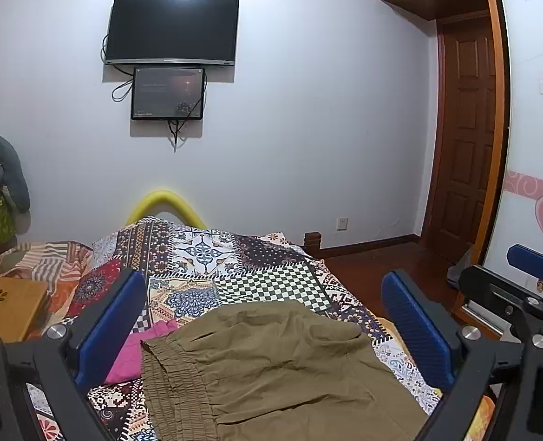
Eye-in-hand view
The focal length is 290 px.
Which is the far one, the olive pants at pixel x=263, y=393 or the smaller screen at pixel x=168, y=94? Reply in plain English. Comparing how far the olive pants at pixel x=263, y=393 and the smaller screen at pixel x=168, y=94 are from the camera, the farther is the smaller screen.
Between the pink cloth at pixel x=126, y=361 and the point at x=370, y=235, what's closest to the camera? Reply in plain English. Of the pink cloth at pixel x=126, y=361 and the point at x=370, y=235, the shallower in depth is the pink cloth at pixel x=126, y=361.
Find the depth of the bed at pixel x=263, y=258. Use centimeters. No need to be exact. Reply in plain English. Seen from the camera, the bed at pixel x=263, y=258 lies at a depth of 85 cm.
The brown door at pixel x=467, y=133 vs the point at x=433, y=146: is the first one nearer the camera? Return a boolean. true
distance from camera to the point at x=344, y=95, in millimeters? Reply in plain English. Looking through the camera, the point at x=344, y=95 is about 1768 mm away.
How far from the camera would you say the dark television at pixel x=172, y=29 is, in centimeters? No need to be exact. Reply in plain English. Along the camera's viewing axis, the dark television at pixel x=172, y=29 is 121 cm out.
